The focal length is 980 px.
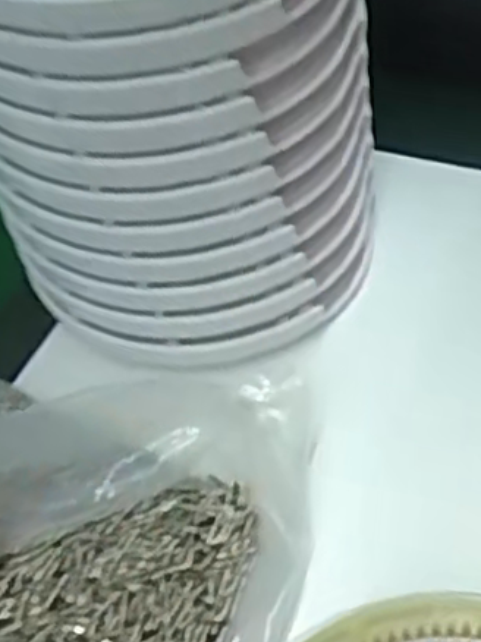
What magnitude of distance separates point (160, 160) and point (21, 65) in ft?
0.147

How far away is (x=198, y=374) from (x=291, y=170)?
0.271 ft

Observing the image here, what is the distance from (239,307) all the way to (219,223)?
0.037 metres

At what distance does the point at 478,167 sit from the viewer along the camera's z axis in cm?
40.7

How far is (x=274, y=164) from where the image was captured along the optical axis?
11.67 inches

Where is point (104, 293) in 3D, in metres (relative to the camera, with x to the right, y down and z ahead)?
(-0.045, -0.009, 0.329)

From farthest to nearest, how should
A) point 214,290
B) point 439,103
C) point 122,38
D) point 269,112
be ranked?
1. point 439,103
2. point 214,290
3. point 269,112
4. point 122,38

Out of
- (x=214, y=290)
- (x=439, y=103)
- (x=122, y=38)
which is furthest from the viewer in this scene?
(x=439, y=103)

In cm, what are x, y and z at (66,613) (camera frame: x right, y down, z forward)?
(-4.9, 8.2, 27.6)

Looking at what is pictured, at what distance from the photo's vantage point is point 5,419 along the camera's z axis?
329 millimetres

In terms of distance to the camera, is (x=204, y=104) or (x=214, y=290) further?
(x=214, y=290)

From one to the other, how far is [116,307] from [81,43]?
100 mm

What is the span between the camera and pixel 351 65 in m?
0.318

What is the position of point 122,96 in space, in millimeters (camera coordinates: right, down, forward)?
(-31, -60, 267)

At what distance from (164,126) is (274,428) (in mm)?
93

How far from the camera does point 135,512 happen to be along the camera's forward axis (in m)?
0.293

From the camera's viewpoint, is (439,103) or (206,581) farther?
(439,103)

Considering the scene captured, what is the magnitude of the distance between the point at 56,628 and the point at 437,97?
26.8 cm

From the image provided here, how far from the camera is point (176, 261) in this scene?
1.025 feet

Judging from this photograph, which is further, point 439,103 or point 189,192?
point 439,103

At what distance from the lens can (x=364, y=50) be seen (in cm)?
32.5

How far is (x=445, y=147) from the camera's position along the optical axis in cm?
41.2

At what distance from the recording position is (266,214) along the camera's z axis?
308 millimetres
